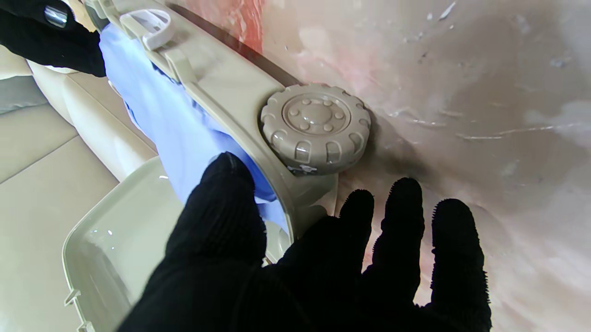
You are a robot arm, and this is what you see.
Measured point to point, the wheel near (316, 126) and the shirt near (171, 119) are 94 millimeters apart.
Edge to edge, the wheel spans 51 millimeters.
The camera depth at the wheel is 113 millimeters.
